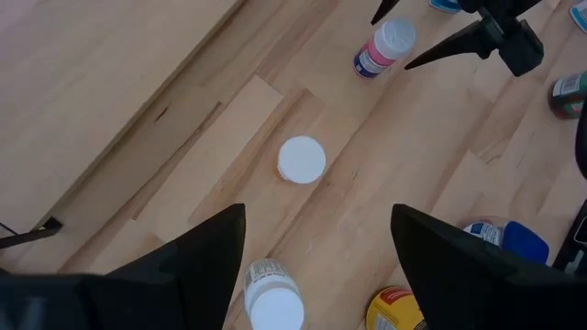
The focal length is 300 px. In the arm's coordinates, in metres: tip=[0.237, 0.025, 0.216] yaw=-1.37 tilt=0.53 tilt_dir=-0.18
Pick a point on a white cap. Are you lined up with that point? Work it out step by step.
White cap: pixel (303, 156)
Where the gripper would land: (261, 212)
Gap right in the image: about 0.031 m
Gap up in the image: about 0.053 m
Image right, in the arm's axes = (cos(yaw), sin(yaw)) = (cos(-1.37), sin(-1.37)) = (0.199, -0.980)
Image up, in the arm's axes = (-sin(yaw), cos(yaw)) = (0.980, 0.199)
Move = gap right * image right + gap up * image up = 0.031 * (0.199, -0.980) + 0.053 * (0.980, 0.199) = (0.058, -0.020) m
Target = tip + move = (0.237, 0.025) + (0.058, -0.020) = (0.295, 0.005) m
Distance to move = sqrt(0.058^2 + (-0.020)^2) = 0.061 m
Lined up (within 0.02 m)? 0.061 >= 0.02, so no
